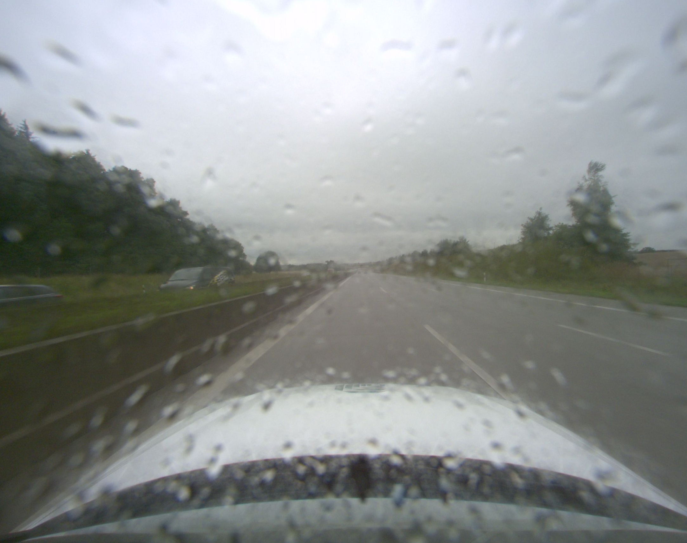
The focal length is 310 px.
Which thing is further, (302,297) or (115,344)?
(302,297)

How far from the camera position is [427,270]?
59054 millimetres

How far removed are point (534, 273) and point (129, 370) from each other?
33388 millimetres

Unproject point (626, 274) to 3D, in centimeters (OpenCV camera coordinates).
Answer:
(2308, 24, 2407)

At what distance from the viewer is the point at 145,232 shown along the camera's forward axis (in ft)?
189

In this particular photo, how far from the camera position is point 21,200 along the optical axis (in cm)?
3657

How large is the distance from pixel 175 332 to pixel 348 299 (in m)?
11.7

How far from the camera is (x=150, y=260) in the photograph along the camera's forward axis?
179 feet

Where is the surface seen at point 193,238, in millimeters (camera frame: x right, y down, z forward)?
(-38240, -8386, 80475)

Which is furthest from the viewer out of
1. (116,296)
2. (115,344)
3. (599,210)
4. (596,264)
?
(599,210)

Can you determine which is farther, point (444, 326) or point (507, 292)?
point (507, 292)

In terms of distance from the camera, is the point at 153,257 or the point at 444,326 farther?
the point at 153,257

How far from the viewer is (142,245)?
185 feet

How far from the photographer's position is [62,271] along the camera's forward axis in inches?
1607

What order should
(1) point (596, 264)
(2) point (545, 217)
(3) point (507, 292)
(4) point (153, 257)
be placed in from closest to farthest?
(3) point (507, 292), (1) point (596, 264), (2) point (545, 217), (4) point (153, 257)

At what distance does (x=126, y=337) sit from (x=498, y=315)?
972cm

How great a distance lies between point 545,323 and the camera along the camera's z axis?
26.4ft

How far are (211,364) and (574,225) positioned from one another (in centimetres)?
5052

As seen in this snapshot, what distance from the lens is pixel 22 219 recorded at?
37.3m

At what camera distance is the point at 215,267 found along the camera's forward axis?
7724 cm

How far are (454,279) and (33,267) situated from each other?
5052cm

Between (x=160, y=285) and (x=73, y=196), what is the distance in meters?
21.7

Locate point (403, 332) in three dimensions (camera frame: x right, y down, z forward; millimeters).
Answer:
(1457, 1444, 7351)
